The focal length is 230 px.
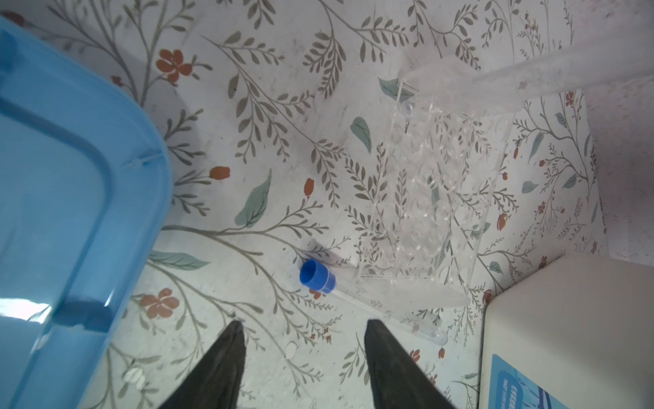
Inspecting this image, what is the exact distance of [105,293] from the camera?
0.324 ft

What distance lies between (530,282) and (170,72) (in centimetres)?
36.0

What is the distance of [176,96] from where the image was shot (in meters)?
0.104

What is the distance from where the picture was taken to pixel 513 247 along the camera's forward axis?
9.62 inches

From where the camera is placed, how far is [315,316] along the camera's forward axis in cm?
15.5

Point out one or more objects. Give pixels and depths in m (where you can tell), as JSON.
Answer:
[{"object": "clear plastic rack", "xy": [424, 183]}, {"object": "blue cap", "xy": [315, 276], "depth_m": 0.134}, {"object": "light-blue lid", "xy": [71, 177], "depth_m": 0.090}]

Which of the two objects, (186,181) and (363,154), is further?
(363,154)

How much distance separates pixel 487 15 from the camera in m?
0.174

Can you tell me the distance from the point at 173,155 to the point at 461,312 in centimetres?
27.2

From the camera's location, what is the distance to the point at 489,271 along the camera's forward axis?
23.3 centimetres

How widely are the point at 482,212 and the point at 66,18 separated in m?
0.291

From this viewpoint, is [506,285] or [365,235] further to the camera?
[506,285]

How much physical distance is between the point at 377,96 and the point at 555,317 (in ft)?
0.781

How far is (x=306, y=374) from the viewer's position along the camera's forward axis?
6.29 inches

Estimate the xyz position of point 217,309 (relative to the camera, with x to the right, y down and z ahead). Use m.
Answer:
(-0.050, 0.056, 0.128)

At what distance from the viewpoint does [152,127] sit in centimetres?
8.7

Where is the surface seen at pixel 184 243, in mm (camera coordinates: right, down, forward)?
(-62, 19, 115)

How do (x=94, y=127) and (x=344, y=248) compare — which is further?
(x=344, y=248)
